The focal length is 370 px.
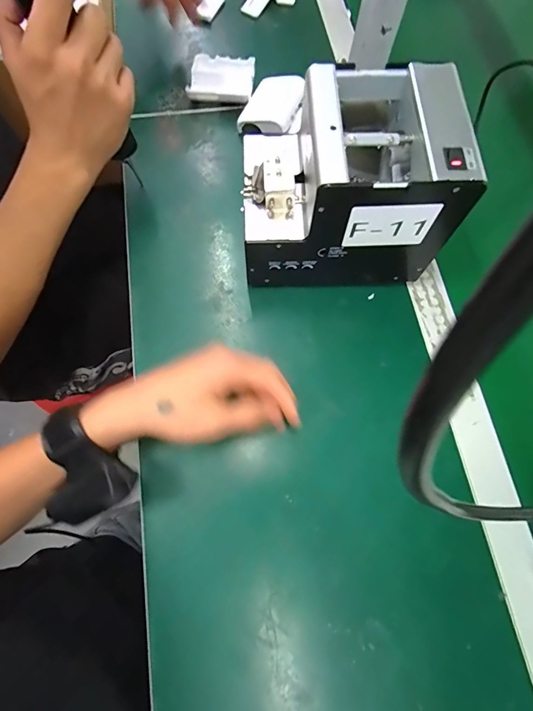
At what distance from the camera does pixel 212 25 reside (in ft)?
1.76

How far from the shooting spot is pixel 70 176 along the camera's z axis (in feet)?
1.12

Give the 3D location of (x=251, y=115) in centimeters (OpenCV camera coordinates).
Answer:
(-1.8, -29.1, 45.3)

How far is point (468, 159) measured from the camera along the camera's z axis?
0.902ft

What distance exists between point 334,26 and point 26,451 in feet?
2.40

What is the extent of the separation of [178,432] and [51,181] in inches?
9.96

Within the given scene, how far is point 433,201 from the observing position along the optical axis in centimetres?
28.6

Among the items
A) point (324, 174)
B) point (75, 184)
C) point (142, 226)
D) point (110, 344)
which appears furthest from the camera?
point (110, 344)

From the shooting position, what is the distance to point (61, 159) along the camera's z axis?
33.3 cm

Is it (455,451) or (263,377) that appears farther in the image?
(455,451)

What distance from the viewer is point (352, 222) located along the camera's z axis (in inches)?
12.02

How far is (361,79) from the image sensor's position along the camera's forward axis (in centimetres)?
31.3

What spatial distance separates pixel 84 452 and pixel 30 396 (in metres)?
0.31

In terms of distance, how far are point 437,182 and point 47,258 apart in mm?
342

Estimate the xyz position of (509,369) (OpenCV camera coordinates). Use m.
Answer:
(0.391, 0.023, 0.599)

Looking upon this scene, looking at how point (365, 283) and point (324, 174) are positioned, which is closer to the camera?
point (324, 174)

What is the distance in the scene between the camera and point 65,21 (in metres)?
0.28

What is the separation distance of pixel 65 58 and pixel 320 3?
1.606ft

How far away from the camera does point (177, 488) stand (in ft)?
1.15

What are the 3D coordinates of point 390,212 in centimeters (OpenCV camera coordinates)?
(9.9, -11.4, 29.6)

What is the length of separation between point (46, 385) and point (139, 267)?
0.24m

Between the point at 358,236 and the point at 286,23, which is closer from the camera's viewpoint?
the point at 358,236

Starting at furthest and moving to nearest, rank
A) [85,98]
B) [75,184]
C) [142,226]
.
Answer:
[142,226], [75,184], [85,98]
